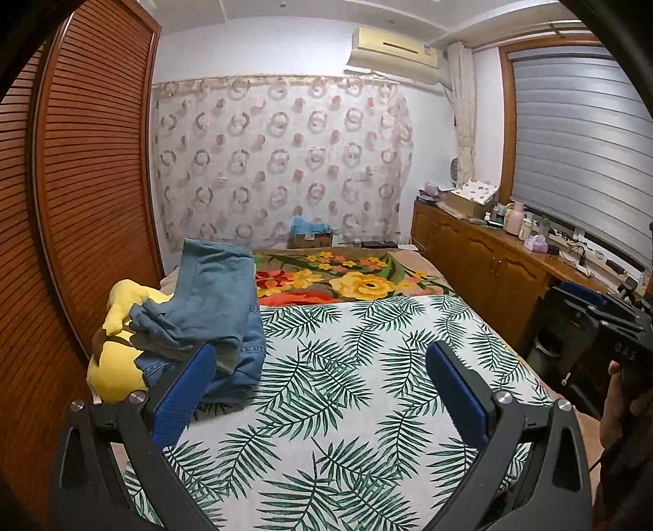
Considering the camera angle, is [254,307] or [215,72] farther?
[215,72]

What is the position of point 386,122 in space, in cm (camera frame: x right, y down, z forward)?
(55.6, -127.0, 179.3)

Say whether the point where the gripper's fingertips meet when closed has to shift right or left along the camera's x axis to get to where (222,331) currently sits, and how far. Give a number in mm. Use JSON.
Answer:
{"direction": "left", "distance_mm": 114}

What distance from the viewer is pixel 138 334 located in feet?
0.859

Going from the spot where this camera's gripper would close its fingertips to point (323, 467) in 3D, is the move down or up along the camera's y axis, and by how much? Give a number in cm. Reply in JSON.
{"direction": "down", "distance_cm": 18.2}

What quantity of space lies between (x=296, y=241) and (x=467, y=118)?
5.960 feet

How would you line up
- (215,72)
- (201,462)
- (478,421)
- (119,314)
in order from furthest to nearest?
(215,72) > (119,314) > (201,462) > (478,421)

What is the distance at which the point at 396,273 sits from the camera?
4.167 feet

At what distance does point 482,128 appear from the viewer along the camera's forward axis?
1.531m

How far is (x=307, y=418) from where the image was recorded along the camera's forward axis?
0.288 m

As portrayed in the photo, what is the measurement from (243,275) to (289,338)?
13.8 centimetres

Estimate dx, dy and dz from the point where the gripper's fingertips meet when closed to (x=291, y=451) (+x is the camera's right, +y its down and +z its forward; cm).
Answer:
(-3.3, 17.2, 11.1)

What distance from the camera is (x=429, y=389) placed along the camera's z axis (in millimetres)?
328

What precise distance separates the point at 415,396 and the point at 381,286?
833 mm

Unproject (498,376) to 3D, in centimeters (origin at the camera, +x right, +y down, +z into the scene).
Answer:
(30.9, 17.8, 33.1)

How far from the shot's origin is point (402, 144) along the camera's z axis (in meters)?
1.883

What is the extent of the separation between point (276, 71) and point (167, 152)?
3.567 feet

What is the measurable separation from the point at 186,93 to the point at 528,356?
3066 millimetres

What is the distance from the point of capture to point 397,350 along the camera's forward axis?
0.410 meters

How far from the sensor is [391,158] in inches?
75.60

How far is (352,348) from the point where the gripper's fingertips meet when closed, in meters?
0.302

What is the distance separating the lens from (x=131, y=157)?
0.749m

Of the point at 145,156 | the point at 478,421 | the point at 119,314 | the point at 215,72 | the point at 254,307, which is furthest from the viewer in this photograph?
the point at 215,72

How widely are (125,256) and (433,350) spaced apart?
42.14 inches

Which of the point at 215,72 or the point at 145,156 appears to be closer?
the point at 145,156

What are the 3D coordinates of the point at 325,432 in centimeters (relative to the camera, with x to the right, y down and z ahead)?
(0.7, 19.5, 26.8)

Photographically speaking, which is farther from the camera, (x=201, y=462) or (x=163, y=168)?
(x=163, y=168)
